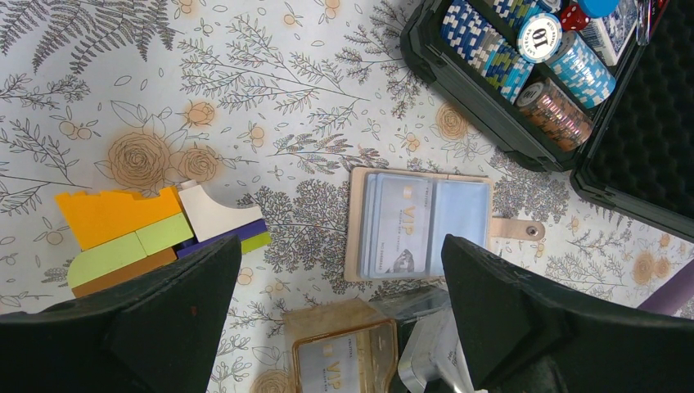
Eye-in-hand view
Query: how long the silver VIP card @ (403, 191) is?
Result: 97 millimeters.
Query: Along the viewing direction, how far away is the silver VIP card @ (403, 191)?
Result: It's 335 millimeters away.
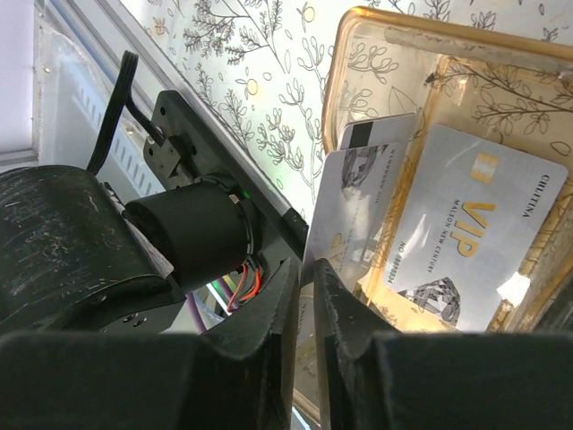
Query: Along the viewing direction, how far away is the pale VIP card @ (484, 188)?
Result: It's 160 millimeters away.
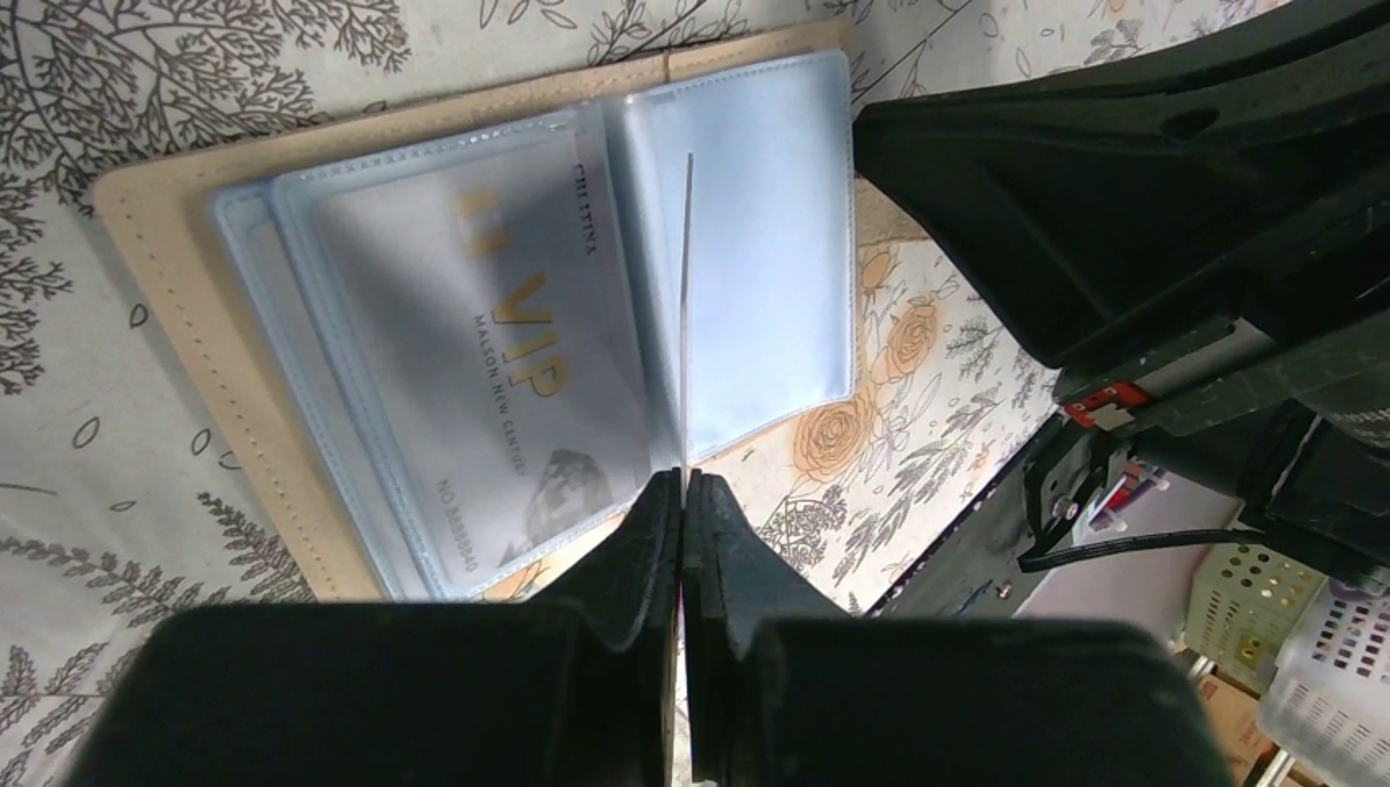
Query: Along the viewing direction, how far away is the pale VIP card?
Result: It's 133 millimeters away.
